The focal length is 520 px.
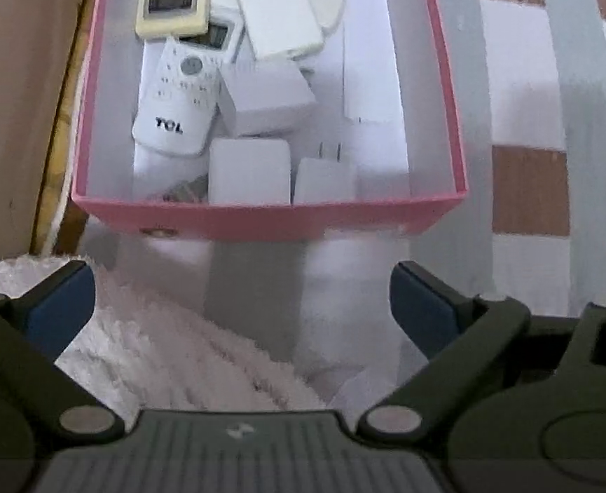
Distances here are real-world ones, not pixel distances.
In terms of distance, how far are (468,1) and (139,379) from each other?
37.9cm

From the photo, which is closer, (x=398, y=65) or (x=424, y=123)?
(x=424, y=123)

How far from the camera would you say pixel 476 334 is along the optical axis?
0.277ft

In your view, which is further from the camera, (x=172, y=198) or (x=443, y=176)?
(x=172, y=198)

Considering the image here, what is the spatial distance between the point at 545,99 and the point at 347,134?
172 mm

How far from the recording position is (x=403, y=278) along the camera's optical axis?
0.471 feet

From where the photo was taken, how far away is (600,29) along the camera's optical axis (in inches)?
15.56

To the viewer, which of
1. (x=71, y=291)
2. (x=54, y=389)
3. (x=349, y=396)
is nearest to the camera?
(x=54, y=389)

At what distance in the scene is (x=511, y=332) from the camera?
0.084m

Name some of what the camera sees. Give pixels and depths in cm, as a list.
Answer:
- pink box (266, 215): 27.4 cm
- white TCL remote (177, 99): 34.7 cm
- white fluffy towel (175, 344): 23.6 cm

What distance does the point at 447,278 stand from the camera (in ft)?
1.167

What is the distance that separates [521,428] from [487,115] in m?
0.359

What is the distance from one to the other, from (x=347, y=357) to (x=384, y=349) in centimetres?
2.6

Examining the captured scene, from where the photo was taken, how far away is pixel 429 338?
128 mm

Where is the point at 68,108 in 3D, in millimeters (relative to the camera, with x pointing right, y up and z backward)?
(-183, 104, -366)

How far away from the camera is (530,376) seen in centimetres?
8.9

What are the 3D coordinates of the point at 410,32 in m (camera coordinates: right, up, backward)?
(0.075, 0.139, -0.323)

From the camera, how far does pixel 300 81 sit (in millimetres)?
332
